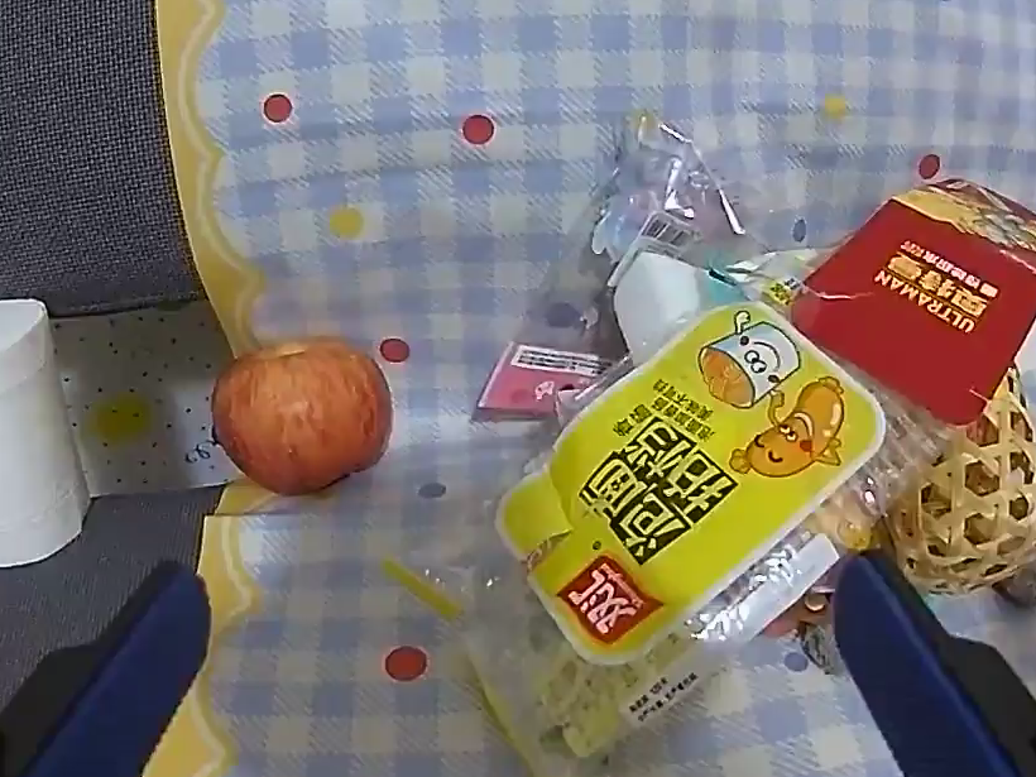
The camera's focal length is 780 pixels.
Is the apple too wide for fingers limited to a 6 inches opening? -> nope
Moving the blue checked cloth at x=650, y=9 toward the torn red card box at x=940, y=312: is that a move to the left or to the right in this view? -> right
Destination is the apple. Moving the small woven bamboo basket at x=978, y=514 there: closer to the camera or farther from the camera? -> farther
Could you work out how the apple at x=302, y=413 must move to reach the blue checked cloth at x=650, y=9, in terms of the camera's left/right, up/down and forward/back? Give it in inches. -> 5.8 right, then 6.7 up, then 0.8 back
